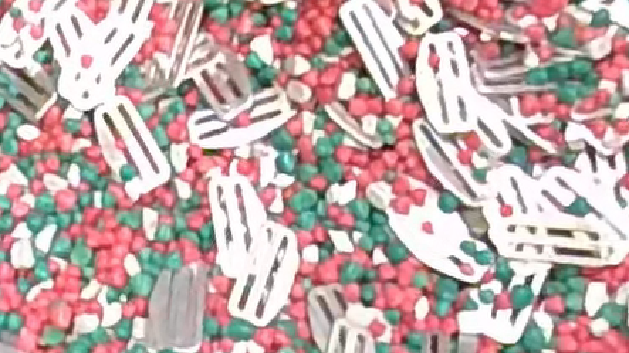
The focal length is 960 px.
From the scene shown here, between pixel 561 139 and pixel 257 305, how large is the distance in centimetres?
19.2

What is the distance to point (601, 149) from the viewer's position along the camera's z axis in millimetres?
545

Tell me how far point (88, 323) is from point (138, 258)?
1.72 inches

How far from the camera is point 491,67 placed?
0.54 m

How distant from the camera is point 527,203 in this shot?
0.54 meters

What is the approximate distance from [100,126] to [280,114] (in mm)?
104

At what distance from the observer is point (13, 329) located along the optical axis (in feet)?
1.64

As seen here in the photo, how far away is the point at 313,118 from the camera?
546mm

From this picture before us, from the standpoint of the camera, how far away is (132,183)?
0.54 m

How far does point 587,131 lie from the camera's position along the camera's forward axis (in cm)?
54.2

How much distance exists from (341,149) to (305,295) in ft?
0.29

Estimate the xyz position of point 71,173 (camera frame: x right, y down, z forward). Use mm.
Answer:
(-138, -2, 536)

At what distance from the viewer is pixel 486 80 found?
54.2cm

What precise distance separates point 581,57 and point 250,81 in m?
0.18

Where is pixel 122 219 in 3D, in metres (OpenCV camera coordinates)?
(-0.107, 0.024, 0.527)

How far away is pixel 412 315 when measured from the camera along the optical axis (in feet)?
1.67

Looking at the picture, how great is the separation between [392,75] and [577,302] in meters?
0.16

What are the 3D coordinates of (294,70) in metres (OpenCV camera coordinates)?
(-0.012, -0.060, 0.542)
